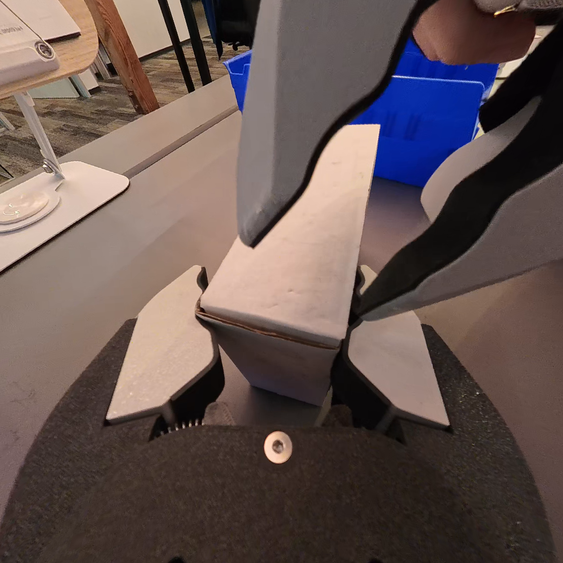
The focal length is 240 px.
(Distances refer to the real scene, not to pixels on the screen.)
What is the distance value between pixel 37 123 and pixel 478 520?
0.440m

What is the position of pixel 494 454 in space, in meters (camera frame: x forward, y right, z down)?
(0.052, 0.047, 0.038)

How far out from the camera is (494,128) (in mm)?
77

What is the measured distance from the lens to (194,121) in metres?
0.454

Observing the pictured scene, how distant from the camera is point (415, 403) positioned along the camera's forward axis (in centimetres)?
6.2

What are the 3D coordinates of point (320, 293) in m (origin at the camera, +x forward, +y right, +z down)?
(0.079, 0.013, 0.004)

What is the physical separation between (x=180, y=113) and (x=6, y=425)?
1.800ft

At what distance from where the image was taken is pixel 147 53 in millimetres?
3996

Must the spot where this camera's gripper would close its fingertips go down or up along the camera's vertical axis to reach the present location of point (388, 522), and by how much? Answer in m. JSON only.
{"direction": "down", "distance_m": 0.049}

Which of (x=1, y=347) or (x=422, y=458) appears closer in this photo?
(x=422, y=458)

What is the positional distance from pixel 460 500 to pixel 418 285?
0.042 meters

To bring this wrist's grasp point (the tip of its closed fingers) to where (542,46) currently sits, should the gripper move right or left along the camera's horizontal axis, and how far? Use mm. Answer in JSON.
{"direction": "right", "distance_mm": 67}

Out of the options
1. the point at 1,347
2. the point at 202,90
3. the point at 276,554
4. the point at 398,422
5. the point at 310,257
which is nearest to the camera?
the point at 276,554

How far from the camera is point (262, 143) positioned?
0.047 metres

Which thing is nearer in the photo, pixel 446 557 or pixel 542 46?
pixel 446 557

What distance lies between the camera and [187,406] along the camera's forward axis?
65mm

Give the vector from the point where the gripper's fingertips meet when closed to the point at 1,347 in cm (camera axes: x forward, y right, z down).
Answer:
(5.2, -23.1, 6.4)

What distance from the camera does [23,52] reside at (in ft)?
0.649

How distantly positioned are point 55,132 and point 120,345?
358.1 cm

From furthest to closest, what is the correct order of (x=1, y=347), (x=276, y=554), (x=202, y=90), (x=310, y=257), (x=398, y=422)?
(x=202, y=90) > (x=1, y=347) > (x=310, y=257) > (x=398, y=422) > (x=276, y=554)

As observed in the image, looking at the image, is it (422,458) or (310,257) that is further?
(310,257)

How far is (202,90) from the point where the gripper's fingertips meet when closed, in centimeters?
63.3

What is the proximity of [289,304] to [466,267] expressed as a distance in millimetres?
48

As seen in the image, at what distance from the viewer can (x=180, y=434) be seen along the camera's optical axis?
5.1cm

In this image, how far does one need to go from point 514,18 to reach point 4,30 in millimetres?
352

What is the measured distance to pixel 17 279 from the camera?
241 millimetres

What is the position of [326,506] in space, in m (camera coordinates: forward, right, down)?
(0.042, 0.008, 0.040)
